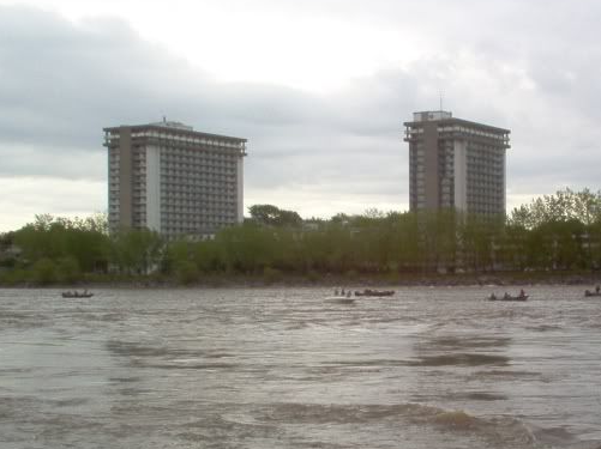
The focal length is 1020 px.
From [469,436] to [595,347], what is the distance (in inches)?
799

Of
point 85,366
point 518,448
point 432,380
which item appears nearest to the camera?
point 518,448

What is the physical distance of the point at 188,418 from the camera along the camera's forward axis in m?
18.4

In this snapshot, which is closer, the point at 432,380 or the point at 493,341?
the point at 432,380

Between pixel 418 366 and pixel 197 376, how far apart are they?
20.6ft

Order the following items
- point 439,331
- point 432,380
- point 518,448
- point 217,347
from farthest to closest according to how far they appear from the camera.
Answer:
1. point 439,331
2. point 217,347
3. point 432,380
4. point 518,448

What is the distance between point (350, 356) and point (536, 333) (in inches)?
556

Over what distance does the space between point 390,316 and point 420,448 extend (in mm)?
49532

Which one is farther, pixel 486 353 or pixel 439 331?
pixel 439 331

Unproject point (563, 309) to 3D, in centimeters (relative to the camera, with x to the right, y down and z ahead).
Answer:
(1860, 605, 7089)

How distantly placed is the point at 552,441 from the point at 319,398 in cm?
698

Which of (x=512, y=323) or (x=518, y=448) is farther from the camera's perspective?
(x=512, y=323)

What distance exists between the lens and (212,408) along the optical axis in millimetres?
19671

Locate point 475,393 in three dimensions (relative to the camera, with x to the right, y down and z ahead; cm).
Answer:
(378, 367, 2171)

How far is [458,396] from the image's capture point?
69.2 ft

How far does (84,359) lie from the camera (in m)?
32.9

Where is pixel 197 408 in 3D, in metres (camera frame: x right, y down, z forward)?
(-1.98, 3.58, 19.74)

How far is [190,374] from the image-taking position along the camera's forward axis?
27.2 m

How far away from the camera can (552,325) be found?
50.7 meters

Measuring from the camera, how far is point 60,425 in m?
17.8

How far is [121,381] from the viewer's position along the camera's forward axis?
25419 mm

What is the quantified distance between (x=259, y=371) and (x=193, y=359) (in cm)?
529

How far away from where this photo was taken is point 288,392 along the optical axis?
73.4ft
